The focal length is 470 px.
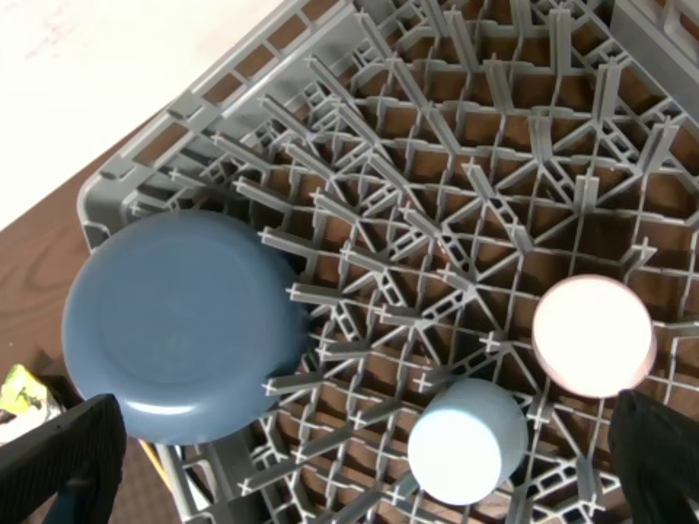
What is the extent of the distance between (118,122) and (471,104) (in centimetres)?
41.3

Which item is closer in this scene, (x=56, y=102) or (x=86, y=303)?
(x=86, y=303)

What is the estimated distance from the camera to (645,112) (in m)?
0.341

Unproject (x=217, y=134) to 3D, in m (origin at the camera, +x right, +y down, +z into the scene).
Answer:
(-0.125, -0.122, 0.456)

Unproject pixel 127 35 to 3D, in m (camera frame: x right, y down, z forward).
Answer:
(-0.215, -0.220, 0.464)

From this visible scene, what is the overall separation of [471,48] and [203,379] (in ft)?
1.106

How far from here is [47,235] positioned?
2.098ft

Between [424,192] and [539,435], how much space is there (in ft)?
0.707

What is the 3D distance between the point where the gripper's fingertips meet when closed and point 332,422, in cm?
34.6

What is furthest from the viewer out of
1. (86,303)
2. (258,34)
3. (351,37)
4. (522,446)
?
(351,37)

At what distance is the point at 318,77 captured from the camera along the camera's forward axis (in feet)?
1.520

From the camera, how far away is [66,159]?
0.597 meters

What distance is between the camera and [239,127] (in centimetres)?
48.6

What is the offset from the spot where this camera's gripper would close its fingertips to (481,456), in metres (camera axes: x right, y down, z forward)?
(0.073, 0.079, 0.177)

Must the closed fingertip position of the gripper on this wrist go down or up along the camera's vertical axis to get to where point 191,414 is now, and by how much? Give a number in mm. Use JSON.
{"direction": "down", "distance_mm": 79}

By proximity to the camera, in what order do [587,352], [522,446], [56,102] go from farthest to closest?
[56,102], [522,446], [587,352]

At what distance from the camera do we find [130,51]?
1.584 ft

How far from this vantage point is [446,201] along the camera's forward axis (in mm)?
405

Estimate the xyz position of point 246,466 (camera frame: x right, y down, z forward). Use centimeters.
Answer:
(-9.2, 18.6, 43.2)

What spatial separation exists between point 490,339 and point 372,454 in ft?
0.549

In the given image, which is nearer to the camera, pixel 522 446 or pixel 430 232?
pixel 522 446

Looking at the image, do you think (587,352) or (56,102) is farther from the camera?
(56,102)

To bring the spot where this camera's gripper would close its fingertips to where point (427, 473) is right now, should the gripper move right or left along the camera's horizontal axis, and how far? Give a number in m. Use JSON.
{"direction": "right", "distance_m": 0.043}

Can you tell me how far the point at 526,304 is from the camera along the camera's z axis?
1.195 ft

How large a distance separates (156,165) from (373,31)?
0.252 m

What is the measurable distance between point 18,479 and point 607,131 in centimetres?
40.3

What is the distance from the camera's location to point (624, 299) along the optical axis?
239 mm
